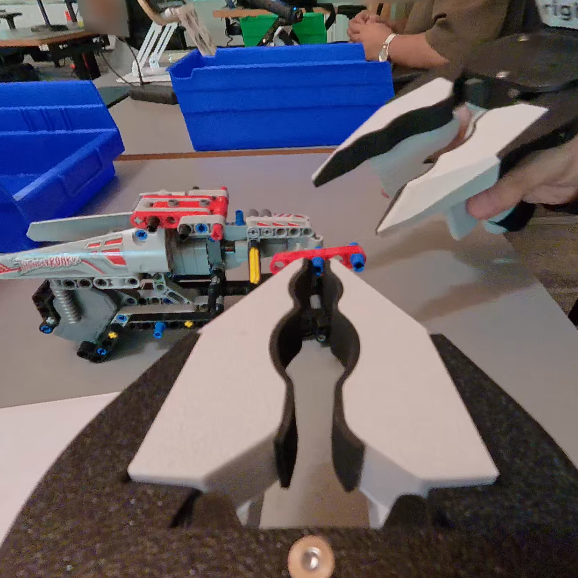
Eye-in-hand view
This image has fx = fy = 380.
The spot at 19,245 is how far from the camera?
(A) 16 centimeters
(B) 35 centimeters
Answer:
B
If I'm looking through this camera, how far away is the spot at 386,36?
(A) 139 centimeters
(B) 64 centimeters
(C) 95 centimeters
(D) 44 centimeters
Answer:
C
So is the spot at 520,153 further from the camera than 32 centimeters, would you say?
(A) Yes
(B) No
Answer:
B
